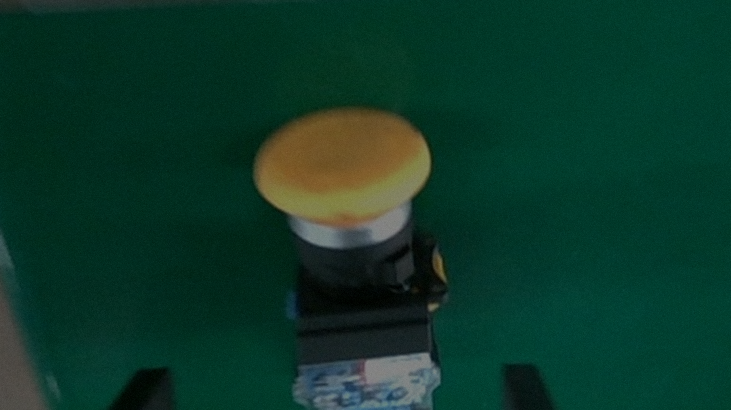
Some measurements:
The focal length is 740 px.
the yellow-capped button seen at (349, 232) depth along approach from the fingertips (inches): 0.4
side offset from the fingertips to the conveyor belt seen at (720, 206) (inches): 3.9 right
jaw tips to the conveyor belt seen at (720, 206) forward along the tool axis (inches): 1.4
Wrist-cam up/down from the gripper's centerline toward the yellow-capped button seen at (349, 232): up
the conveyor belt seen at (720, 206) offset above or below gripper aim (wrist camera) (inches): 1.4 up
